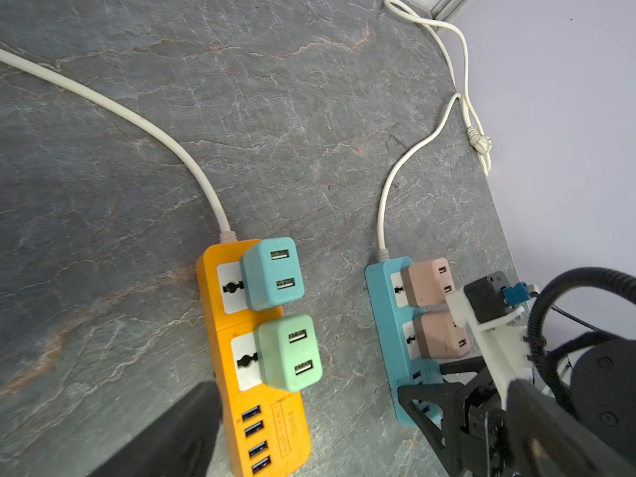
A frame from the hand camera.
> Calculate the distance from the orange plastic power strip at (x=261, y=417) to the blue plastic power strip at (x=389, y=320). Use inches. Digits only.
5.7
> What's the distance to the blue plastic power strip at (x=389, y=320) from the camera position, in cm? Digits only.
29.3
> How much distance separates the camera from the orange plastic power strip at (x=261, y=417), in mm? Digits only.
209
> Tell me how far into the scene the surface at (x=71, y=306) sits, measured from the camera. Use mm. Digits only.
205
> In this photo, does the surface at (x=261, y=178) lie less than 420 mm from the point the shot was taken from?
Yes
